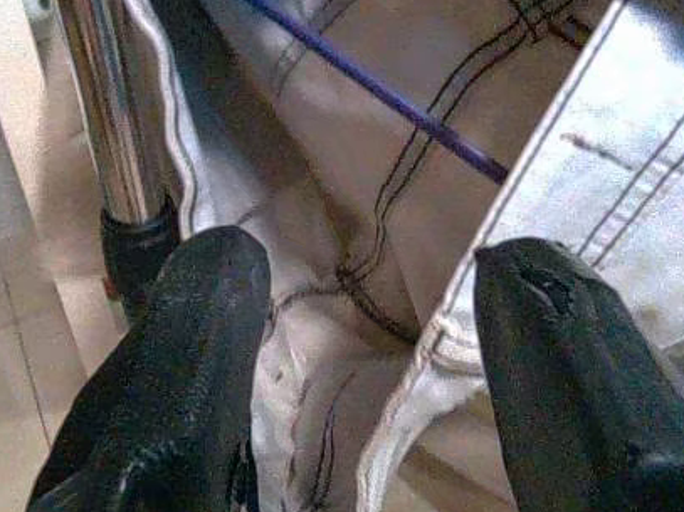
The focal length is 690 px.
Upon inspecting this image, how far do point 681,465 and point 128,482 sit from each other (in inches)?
1.85

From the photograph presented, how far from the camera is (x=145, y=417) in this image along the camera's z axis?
6.3 cm

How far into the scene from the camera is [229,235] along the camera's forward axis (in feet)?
0.318

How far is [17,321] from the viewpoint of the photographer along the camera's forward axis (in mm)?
1091

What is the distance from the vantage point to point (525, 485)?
0.084 meters

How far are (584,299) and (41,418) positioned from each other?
1025 millimetres

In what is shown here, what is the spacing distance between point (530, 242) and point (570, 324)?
0.024 metres

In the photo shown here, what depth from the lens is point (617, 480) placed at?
0.063 meters

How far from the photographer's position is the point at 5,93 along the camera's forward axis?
0.781 m

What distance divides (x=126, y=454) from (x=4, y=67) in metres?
0.832

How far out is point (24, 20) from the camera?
2.475 feet

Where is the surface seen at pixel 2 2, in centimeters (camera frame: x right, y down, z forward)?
(-37.5, -28.0, 72.9)

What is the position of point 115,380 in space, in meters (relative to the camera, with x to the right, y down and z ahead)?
(-0.022, 0.012, 0.067)

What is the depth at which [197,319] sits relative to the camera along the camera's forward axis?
0.074 meters

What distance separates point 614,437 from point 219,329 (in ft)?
0.131

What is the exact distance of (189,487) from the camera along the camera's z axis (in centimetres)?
6.2

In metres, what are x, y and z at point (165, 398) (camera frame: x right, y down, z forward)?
(-0.017, 0.013, 0.065)

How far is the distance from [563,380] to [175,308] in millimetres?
41
